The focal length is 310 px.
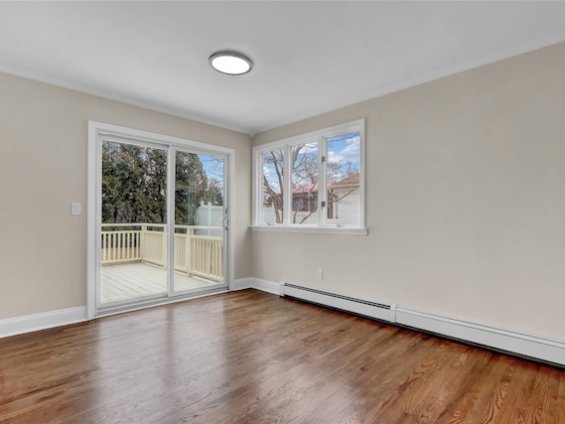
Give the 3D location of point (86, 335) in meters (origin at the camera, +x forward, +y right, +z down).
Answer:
(2.77, -1.80, 1.13)

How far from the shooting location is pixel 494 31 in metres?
2.26

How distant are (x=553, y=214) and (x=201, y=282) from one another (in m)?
3.87

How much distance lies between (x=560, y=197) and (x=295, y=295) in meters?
2.83

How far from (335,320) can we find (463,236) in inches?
58.9

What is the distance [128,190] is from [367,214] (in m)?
2.78

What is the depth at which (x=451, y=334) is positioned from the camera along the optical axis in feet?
9.04

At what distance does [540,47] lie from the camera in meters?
2.40

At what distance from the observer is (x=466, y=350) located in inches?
101

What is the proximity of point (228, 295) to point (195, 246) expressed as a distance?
2.71ft

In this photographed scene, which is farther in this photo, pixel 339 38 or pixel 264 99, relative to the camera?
pixel 264 99

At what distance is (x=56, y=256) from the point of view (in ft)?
9.85

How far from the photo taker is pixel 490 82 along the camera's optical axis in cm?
263

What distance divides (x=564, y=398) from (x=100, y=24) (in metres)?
3.86

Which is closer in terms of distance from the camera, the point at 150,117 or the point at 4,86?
the point at 4,86

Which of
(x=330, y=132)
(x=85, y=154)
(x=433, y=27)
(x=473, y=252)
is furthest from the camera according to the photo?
(x=330, y=132)

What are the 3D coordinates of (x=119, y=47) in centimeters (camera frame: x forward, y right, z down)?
(241, -130, -131)

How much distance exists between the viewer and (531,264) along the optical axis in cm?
242

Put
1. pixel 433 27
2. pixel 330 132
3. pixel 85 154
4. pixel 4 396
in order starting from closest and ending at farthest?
pixel 4 396 < pixel 433 27 < pixel 85 154 < pixel 330 132

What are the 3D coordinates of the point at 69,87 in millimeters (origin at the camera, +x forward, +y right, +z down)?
(3071, -2181, -1267)

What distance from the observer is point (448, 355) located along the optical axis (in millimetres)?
2439

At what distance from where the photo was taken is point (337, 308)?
11.8ft
